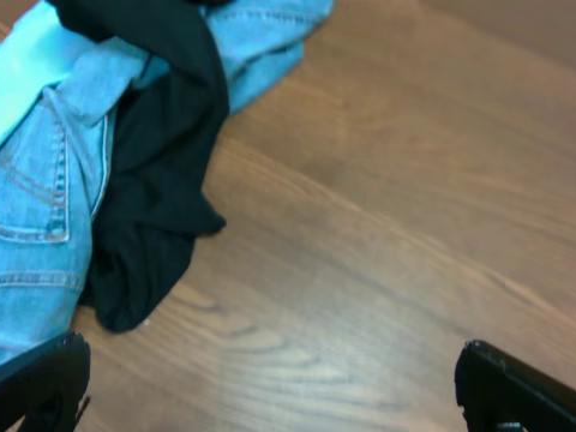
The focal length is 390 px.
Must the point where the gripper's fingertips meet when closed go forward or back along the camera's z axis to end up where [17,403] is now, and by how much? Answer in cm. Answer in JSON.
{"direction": "back", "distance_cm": 2.7}

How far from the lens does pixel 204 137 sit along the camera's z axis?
36.4 centimetres

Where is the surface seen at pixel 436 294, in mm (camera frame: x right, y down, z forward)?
(144, 77, 383)

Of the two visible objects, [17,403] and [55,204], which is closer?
[17,403]

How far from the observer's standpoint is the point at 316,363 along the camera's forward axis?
1.105 ft

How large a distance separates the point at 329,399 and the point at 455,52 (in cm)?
48.1

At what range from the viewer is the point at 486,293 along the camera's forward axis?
1.286 ft

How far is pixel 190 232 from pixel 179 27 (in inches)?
6.80

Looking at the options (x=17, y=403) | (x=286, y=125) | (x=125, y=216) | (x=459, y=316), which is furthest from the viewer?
(x=286, y=125)

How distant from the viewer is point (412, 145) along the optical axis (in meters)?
0.459

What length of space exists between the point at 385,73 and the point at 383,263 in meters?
0.259

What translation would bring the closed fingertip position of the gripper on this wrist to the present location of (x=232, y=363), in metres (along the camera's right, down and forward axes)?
(-0.043, 0.089, 0.230)

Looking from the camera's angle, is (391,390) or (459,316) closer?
(391,390)

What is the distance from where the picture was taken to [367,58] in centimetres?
51.0

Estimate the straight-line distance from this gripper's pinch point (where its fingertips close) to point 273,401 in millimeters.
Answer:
252

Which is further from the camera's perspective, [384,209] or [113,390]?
[384,209]

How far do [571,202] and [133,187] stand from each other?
1.587ft

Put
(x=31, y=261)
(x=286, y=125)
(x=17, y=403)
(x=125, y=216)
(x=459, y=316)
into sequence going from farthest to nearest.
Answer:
1. (x=286, y=125)
2. (x=459, y=316)
3. (x=125, y=216)
4. (x=31, y=261)
5. (x=17, y=403)

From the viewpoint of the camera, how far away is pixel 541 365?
1.213 ft

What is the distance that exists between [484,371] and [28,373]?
9.2 centimetres

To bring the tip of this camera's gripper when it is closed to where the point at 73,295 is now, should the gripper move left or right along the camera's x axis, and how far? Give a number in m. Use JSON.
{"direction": "left", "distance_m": 0.159}

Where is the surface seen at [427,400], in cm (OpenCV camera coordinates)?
(12.1, 16.0, 33.9)

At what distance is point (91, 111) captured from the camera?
1.061 feet

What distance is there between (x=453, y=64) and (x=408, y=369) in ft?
1.330

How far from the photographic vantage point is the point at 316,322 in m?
0.352

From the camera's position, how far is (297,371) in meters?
0.331

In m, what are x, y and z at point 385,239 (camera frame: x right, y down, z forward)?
(0.099, 0.024, 0.400)
